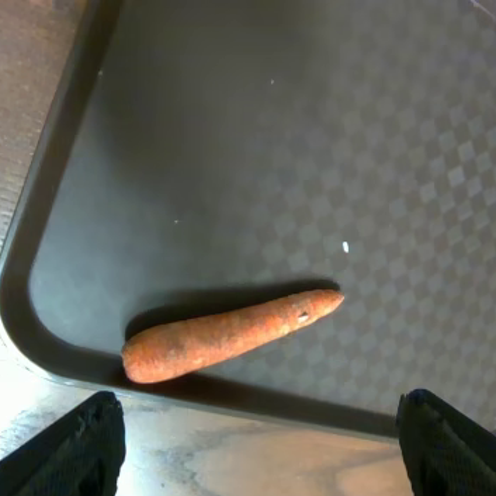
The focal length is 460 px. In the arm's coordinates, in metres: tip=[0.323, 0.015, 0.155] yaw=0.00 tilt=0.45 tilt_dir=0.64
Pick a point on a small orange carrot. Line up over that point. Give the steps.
Small orange carrot: at (225, 335)
Spot straight below the gripper: (146, 261)
Error right in the image ≈ 0.037 m
Error up in the image ≈ -0.038 m
Image right, in the arm's axes = (cos(yaw), sin(yaw)) = (cos(0.00), sin(0.00)) = (1.000, 0.000)
Image up, in the arm's axes = (-sin(yaw), cos(yaw)) = (0.000, 1.000)
Move = error right × image right + error up × image up = 0.037 × (1.000, 0.000) + (-0.038) × (0.000, 1.000) = (0.037, -0.038) m
New position = tip + move = (0.323, 0.015) + (0.037, -0.038) = (0.360, -0.023) m
Distance to move = √(0.037² + (-0.038)²) = 0.053 m
Lined up before the move (within 0.02 m)? 0.053 ≥ 0.02, so no
